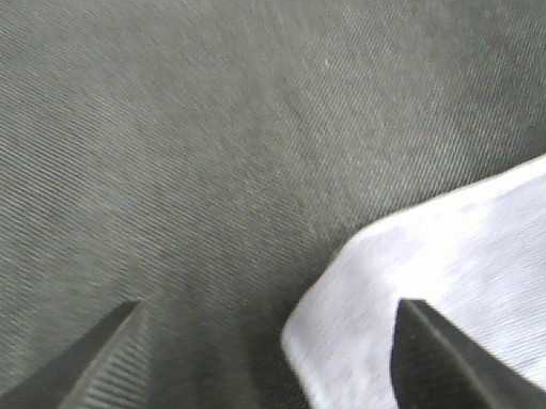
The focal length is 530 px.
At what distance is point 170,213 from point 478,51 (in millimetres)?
177

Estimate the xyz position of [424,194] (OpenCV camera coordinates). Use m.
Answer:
(0.068, -0.004, 0.236)

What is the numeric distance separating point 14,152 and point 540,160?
23.1cm

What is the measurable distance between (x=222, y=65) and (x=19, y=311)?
0.461 feet

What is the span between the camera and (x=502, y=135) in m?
0.253

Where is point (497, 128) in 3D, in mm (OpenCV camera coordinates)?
(108, -36, 255)

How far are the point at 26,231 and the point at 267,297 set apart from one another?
10.1 cm

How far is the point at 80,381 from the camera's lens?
83mm

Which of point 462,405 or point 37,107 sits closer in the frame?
point 462,405

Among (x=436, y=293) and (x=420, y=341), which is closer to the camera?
(x=420, y=341)

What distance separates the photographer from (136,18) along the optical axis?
264 millimetres

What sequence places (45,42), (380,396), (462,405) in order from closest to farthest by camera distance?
1. (462,405)
2. (380,396)
3. (45,42)

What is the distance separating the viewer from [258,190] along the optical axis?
0.754ft

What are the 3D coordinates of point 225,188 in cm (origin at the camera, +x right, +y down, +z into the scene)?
(-2.0, -0.7, 22.9)

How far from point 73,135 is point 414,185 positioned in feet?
0.504

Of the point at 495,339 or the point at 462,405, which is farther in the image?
the point at 495,339

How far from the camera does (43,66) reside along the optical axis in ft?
0.812

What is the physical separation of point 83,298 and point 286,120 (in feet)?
0.385

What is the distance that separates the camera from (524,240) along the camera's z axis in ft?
0.750

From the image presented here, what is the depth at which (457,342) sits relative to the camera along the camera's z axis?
0.317ft

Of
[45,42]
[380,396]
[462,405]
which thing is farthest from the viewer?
[45,42]

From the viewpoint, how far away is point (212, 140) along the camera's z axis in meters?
0.238

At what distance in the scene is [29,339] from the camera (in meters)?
0.197
